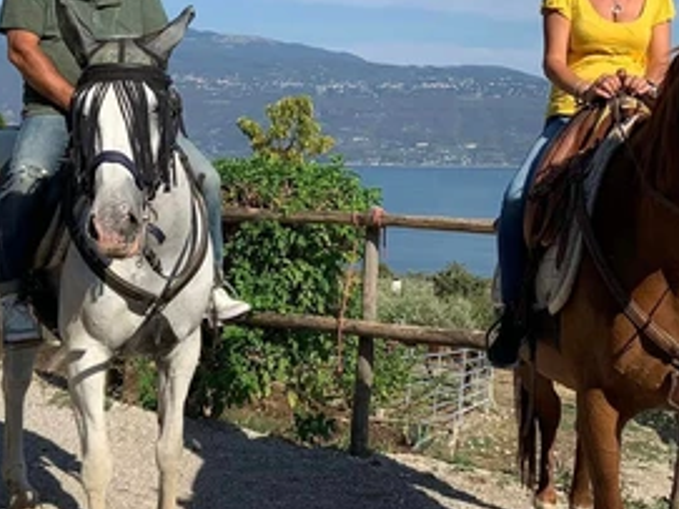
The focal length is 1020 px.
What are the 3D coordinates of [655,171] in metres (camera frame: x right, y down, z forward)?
(0.97, -0.25, 3.04)

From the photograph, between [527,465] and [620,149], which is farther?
[527,465]

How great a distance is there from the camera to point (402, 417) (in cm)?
1332

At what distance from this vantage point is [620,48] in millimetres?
4006

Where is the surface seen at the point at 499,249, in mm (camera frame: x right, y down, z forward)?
(654, -21, 4093)

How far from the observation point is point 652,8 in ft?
13.3

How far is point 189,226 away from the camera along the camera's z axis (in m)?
4.35

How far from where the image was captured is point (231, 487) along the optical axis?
19.9 ft

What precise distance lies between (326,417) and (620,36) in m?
4.25

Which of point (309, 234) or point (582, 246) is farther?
point (309, 234)

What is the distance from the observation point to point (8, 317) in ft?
15.0

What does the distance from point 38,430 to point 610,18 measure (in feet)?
16.0

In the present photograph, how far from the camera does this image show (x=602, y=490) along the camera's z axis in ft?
11.4

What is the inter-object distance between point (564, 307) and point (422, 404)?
13.1 meters

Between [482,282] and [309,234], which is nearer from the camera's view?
[309,234]

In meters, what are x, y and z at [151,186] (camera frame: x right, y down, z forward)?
(-0.69, -0.26, 3.92)

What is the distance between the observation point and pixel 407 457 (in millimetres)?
6869

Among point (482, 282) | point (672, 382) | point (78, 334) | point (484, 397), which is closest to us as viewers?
point (672, 382)

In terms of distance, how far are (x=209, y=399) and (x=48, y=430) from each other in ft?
3.58

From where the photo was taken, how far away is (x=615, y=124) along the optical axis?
3519 mm

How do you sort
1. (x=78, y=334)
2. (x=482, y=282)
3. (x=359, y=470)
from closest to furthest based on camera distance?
1. (x=78, y=334)
2. (x=359, y=470)
3. (x=482, y=282)

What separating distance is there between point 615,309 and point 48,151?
8.49ft

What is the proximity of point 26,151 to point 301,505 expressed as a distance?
8.18 ft
